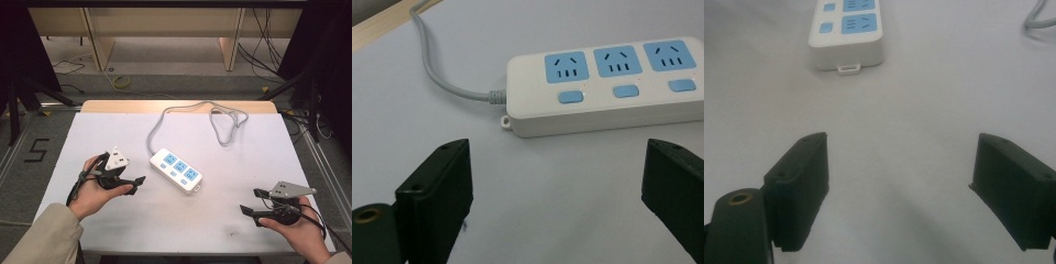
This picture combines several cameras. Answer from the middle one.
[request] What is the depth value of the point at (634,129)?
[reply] I'd estimate 21.6 centimetres.
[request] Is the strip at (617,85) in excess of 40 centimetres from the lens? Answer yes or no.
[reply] No
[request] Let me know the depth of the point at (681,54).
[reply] Close to 21.5 centimetres.
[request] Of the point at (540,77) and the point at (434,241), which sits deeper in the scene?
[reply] The point at (540,77) is further away.
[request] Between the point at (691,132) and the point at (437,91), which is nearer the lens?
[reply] The closer one is the point at (691,132).
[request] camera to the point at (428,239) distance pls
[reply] I'd estimate 7.0 centimetres.
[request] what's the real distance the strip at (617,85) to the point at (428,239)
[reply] Roughly 17.8 centimetres.
